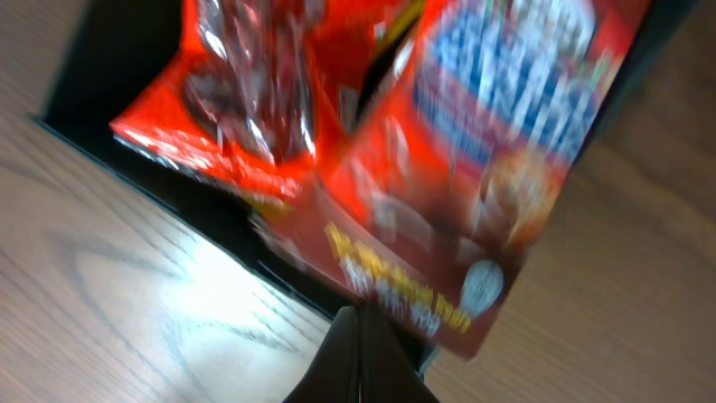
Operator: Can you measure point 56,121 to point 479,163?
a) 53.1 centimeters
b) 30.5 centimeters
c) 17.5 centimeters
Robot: c
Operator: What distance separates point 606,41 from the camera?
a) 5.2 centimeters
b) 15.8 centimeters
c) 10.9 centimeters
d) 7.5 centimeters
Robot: c
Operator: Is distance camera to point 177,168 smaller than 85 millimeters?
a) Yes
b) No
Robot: b
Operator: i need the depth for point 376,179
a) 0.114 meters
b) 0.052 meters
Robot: a
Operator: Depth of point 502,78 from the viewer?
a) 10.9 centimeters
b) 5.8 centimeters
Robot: a
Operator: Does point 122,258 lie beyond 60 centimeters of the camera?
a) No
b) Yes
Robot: a
